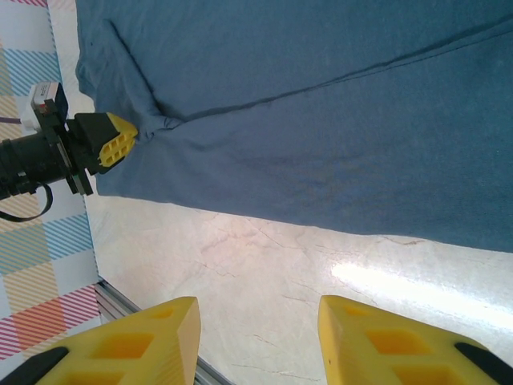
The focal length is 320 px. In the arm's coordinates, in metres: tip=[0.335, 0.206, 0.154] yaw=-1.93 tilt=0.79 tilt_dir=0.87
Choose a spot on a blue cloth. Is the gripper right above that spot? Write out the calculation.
Blue cloth: at (349, 116)
Spot straight below the gripper: (417, 212)
Error right in the image ≈ -0.047 m
Error up in the image ≈ 0.058 m
Image right, in the arm's axes = (cos(yaw), sin(yaw)) = (cos(-1.93), sin(-1.93)) = (-0.352, -0.936)
Image up, in the arm's axes = (-sin(yaw), cos(yaw)) = (0.936, -0.352)
Move = error right · image right + error up · image up = -0.047 · (-0.352, -0.936) + 0.058 · (0.936, -0.352) = (0.071, 0.024) m
Goal = tip + move = (0.335, 0.206) + (0.071, 0.024) = (0.406, 0.230) m
Length of the move = √(0.071² + 0.024²) = 0.075 m
Lined up (within 0.02 m)? 0.075 ≥ 0.02, so no
